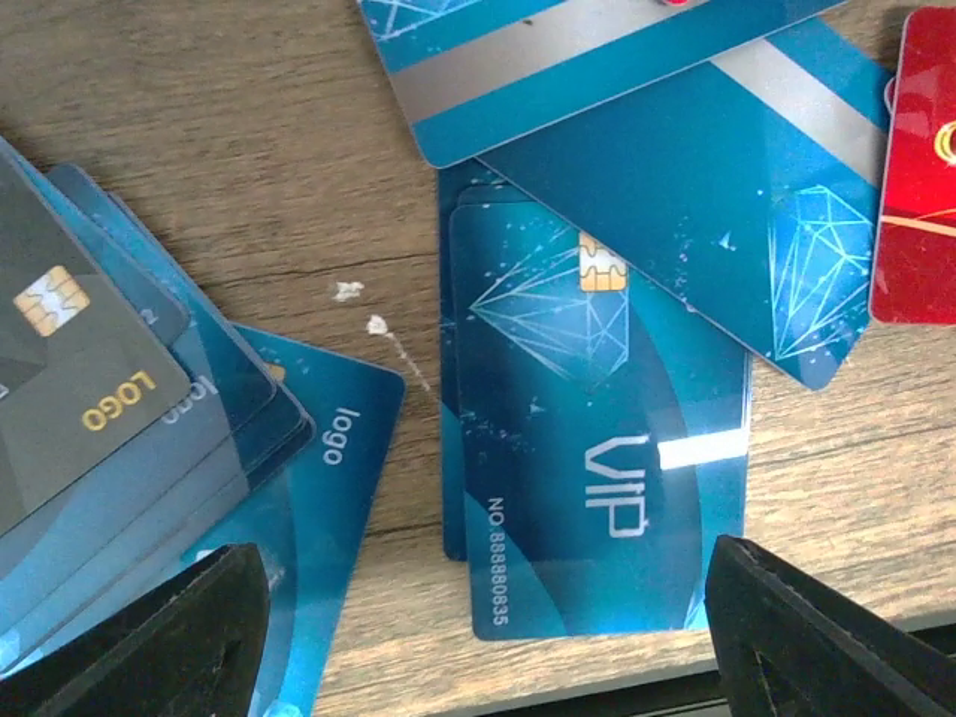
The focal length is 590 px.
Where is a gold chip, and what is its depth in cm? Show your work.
Pixel: (54, 298)
Edges: (27, 320), (75, 282)
Apparent size = √((75 − 27)² + (320 − 282)²) = 61 px
Real size ≈ 1.1 cm
Distance = focal length × real size / apparent size = 590 × 1.1 / 61 = 10.6 cm
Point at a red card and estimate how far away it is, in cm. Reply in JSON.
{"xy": [914, 265], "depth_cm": 10.5}
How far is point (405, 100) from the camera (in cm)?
9.8
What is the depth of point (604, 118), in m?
0.101
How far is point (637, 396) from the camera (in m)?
0.110
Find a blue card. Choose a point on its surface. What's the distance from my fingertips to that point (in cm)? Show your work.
Where the fingertips would meet: pixel (487, 576), depth ≈ 9.5 cm
Blue card: pixel (605, 407), depth ≈ 11.0 cm
Forward = object depth − fingertip depth = 11.0 − 9.5 = 1.5 cm
Right of the fingertips ≈ 2.2 cm
Down from the fingertips ≈ -2.7 cm
Distance = √(forward² + right² + down²) = √(1.5² + 2.2² + (-2.7)²) = 3.8 cm
